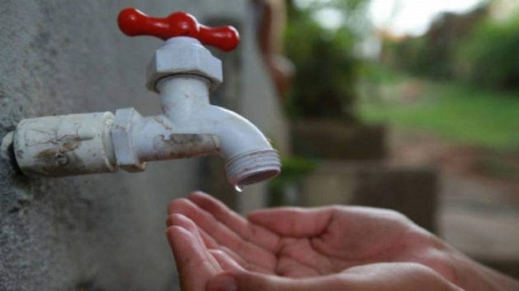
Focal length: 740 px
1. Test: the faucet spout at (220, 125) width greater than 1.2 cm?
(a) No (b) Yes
(b) Yes
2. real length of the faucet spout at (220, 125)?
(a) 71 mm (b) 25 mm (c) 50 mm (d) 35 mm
(a) 71 mm
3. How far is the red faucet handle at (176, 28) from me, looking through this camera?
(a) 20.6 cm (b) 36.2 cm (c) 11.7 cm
(b) 36.2 cm
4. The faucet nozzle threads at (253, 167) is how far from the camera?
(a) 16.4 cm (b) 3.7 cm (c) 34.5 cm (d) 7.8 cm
(c) 34.5 cm
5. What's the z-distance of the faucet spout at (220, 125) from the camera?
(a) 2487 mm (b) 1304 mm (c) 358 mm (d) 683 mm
(c) 358 mm
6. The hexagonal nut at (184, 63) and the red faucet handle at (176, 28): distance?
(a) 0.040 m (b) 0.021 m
(b) 0.021 m
